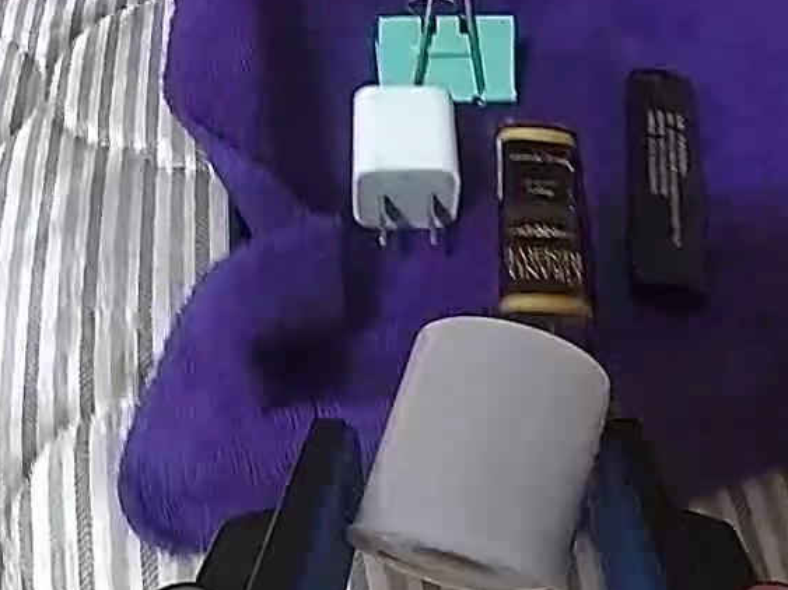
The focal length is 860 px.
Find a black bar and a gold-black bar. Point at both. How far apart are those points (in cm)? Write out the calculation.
Black bar: at (664, 179), depth ≈ 23.4 cm
Gold-black bar: at (545, 221), depth ≈ 22.4 cm
Offset in the image plane ≈ 3.6 cm
Depth offset = 23.4 − 22.4 = 1.0 cm
Total distance = √(offset in the image plane² + depth offset²) = √(3.6² + 1.0²) = 3.7 cm
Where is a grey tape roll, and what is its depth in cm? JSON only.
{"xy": [489, 452], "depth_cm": 10.2}
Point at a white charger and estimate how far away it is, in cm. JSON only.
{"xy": [405, 158], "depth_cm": 21.3}
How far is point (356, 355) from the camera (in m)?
0.203
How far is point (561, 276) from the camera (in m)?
0.214
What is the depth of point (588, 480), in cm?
10.9
